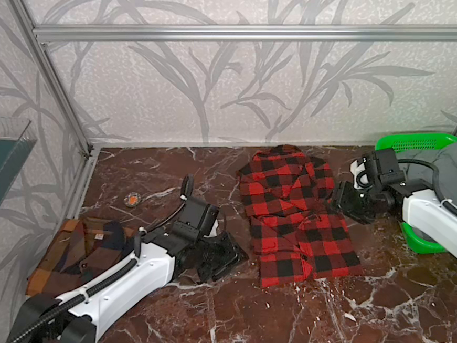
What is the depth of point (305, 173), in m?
1.159
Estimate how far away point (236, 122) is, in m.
1.227
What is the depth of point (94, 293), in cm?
49.0
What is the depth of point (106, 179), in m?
1.172
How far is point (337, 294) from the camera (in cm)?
93.1
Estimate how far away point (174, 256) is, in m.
0.609
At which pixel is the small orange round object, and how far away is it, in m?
(131, 199), 1.109 m
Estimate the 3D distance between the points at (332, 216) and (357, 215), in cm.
19.4
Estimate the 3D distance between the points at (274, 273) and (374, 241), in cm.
29.9
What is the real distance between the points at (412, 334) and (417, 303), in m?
0.079
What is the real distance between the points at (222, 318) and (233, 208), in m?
0.314
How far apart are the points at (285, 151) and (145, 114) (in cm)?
45.3
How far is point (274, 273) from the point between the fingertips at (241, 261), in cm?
10.3
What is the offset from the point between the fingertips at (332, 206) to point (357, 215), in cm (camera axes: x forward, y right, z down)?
-9.6, 3.4, 1.3
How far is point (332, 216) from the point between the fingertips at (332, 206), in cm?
10.3
